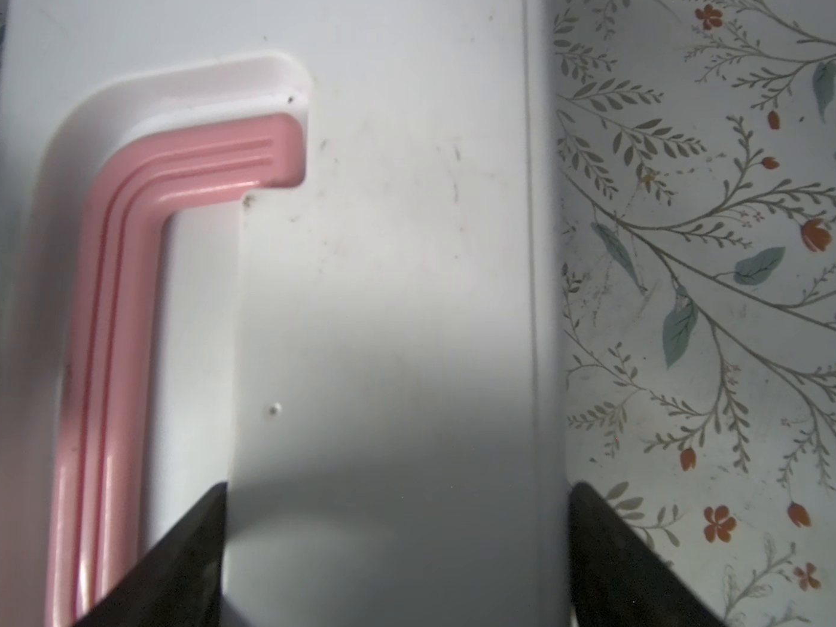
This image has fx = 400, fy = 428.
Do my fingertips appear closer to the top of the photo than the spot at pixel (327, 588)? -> Yes.
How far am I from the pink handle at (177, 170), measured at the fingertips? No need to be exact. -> Roughly 0.09 meters.
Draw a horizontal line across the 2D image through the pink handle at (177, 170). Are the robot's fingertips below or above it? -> Below.
